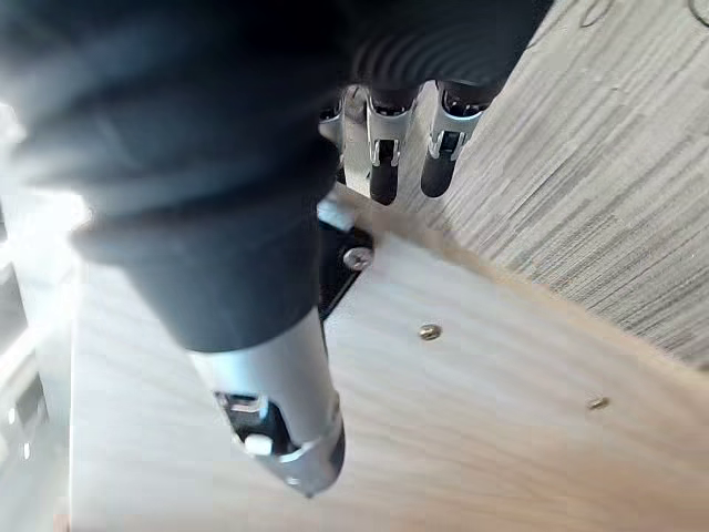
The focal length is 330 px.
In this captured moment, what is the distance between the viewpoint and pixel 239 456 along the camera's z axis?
0.216m

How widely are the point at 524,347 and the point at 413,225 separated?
84mm

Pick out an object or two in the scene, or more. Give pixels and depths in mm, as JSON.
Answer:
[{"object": "small black fitting", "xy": [338, 261], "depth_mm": 130}]

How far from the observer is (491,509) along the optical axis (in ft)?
0.843

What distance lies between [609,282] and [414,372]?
30.99 inches

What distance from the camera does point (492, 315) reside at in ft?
0.490

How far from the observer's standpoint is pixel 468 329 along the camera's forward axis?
15.4 centimetres

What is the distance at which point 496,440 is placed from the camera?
20.5 cm

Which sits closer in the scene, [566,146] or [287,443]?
[287,443]

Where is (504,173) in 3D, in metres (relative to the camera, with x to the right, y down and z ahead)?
(0.342, -0.225, 0.716)

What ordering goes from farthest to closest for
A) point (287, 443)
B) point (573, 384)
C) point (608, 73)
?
point (608, 73) > point (573, 384) > point (287, 443)

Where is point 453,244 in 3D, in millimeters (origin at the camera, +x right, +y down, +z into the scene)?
(46, -14, 140)

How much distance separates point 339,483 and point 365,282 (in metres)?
0.171

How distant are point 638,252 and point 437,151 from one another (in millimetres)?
770

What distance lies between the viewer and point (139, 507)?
0.845ft

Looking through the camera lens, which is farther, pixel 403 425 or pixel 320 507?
pixel 320 507

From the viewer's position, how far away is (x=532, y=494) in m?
0.244

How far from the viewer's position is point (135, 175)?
43mm
